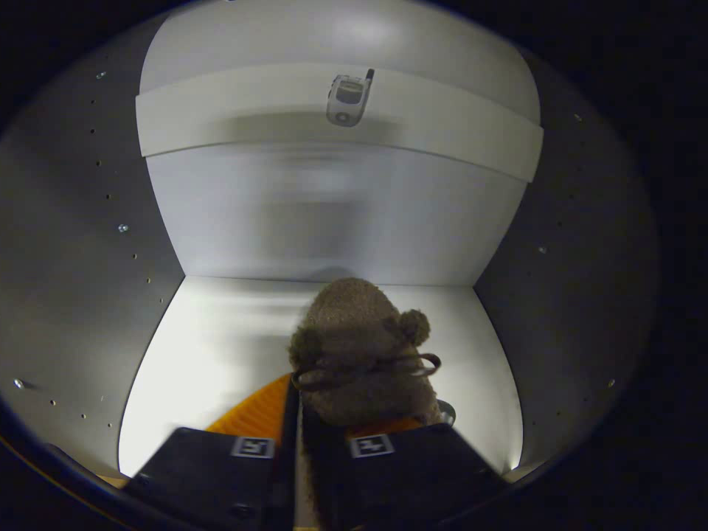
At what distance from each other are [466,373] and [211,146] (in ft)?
0.923

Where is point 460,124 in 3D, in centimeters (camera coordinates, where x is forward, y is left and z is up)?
(13.6, -8.4, 11.8)

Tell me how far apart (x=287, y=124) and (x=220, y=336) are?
18.7 cm

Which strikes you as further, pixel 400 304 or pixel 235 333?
pixel 400 304

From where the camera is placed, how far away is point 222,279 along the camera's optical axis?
0.216 m

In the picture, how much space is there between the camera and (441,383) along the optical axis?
0.159 meters

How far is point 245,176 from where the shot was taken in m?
0.152

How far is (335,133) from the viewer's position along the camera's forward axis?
0.139 metres

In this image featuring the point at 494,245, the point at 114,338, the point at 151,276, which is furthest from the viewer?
the point at 494,245

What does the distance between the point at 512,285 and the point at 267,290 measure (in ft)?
0.792

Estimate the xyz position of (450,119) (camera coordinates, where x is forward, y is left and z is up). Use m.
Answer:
(0.133, -0.076, 0.120)

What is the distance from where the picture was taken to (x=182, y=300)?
0.596 feet

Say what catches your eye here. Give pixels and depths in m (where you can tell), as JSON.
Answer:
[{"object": "metal fitting", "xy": [447, 411]}, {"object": "bottom shelf", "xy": [205, 346], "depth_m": 0.151}, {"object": "fuzzy brown shoe", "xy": [360, 361]}, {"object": "shoe cabinet", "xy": [72, 243]}]

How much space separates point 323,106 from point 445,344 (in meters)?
0.228

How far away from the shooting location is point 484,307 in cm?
24.5

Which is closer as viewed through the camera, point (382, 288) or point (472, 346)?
point (472, 346)

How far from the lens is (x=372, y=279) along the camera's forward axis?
0.243 metres

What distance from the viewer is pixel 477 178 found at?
170 millimetres
